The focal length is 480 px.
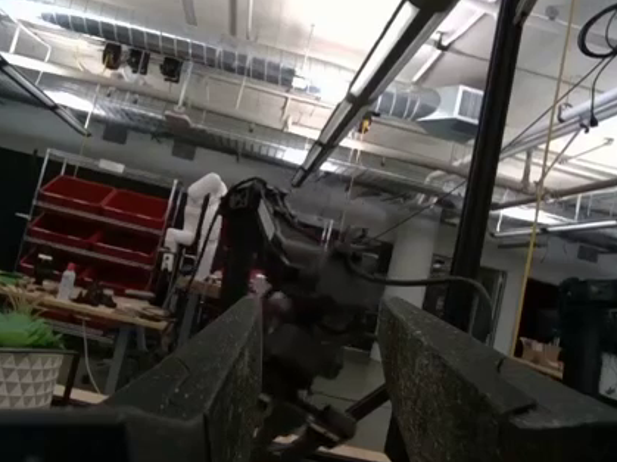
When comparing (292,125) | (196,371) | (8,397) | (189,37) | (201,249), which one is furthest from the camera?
(292,125)

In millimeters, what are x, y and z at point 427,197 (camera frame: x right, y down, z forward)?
(1234, -344, 5052)

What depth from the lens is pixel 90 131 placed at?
4746 millimetres

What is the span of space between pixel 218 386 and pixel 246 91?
14.412 feet

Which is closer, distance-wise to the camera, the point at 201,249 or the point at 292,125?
the point at 201,249

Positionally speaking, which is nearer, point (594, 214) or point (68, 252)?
point (68, 252)

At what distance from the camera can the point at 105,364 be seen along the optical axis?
9.952ft

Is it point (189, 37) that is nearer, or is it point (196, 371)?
point (196, 371)

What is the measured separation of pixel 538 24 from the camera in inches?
114.02

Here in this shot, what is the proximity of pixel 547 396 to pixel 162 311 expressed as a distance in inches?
126.09

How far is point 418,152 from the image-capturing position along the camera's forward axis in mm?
4501

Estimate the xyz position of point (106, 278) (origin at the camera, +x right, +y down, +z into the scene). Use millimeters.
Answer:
(-1466, 347, 3374)

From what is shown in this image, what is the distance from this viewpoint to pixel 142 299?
3.320 m

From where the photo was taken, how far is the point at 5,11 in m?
3.339

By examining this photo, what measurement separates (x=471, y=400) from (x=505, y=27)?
0.919 metres

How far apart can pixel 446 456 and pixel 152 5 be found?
12.889ft

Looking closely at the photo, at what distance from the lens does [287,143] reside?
4.636 m

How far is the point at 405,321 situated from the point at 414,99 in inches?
136.49

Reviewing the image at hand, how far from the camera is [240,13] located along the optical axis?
334.9cm

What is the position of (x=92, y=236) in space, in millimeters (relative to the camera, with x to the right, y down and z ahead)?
(-1594, 38, 3417)

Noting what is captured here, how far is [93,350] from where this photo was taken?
119.68 inches

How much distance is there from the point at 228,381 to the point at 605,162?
15.814 ft

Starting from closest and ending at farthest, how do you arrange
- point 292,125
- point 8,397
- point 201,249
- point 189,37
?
point 8,397, point 201,249, point 189,37, point 292,125
